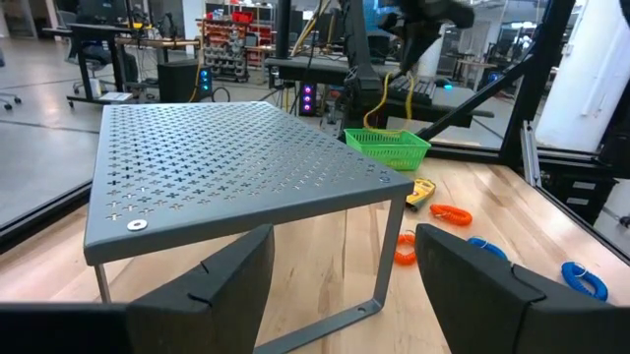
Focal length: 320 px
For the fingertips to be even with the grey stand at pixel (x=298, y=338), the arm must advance 4.2 in.
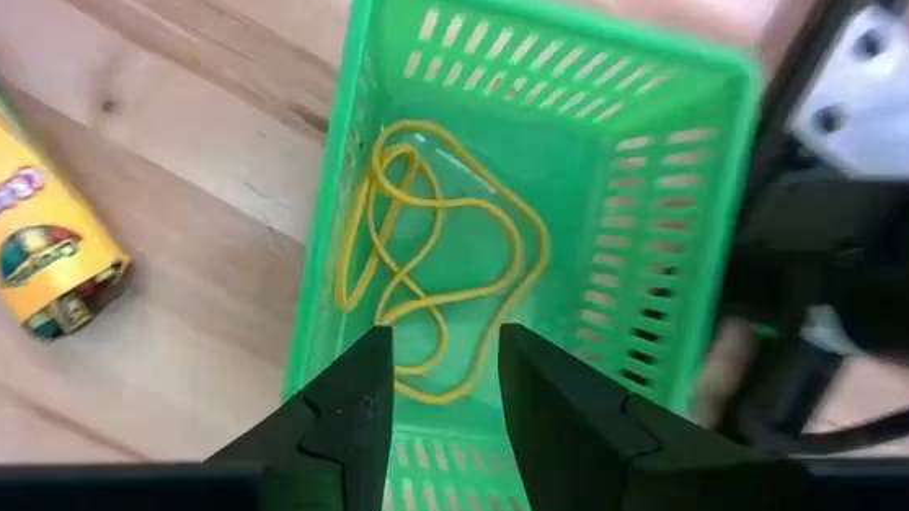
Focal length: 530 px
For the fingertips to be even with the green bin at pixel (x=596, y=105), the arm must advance 3.6 in.
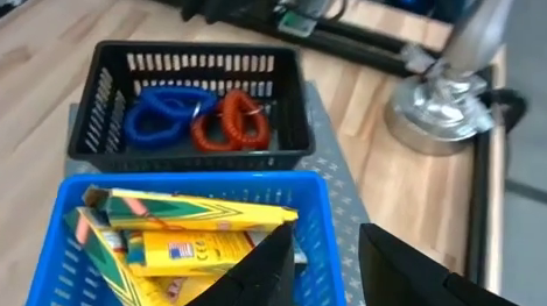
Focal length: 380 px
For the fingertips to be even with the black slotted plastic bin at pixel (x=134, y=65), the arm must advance 8.9 in.
